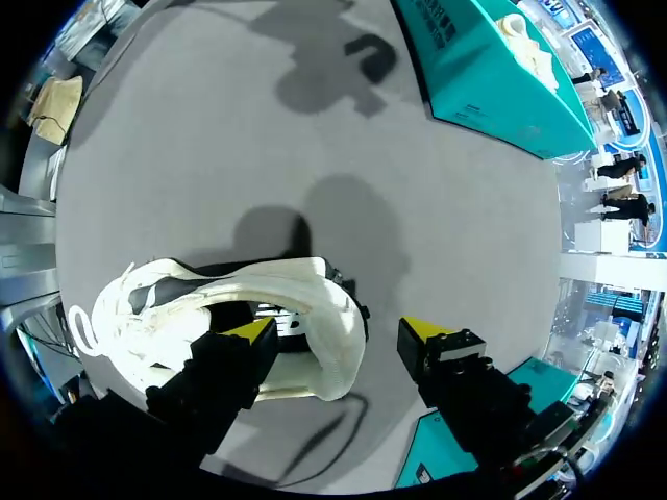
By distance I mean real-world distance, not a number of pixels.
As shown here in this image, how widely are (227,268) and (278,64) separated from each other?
0.235 m

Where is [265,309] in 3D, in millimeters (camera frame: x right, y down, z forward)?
(-55, 53, 156)

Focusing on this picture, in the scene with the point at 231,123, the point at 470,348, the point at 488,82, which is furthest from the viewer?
the point at 231,123

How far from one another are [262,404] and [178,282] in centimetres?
17.6

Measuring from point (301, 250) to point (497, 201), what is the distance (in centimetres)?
26.1

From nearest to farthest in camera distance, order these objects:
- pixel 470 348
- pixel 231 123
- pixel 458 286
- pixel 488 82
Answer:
pixel 470 348 → pixel 488 82 → pixel 231 123 → pixel 458 286

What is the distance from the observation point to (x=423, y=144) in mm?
220

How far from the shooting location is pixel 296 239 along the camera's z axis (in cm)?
19.9

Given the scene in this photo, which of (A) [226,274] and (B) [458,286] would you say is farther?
(B) [458,286]

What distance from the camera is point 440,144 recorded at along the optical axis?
22.4 cm

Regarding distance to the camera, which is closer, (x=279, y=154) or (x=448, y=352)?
(x=448, y=352)

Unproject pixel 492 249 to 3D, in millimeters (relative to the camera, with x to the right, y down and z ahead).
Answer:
(202, 12, 239)

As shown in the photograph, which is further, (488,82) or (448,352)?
(488,82)

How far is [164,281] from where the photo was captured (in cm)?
12.2

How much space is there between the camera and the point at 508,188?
9.67 inches

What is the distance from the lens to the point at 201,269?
0.184m

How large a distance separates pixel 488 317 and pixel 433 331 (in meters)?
0.240

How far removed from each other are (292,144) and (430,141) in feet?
0.509

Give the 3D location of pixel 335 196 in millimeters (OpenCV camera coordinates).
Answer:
(-3, -41, 204)

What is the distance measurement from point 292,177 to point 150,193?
162 mm

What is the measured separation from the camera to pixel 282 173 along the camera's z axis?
0.644ft

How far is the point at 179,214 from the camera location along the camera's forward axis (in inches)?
7.03

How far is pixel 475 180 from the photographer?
0.234 meters
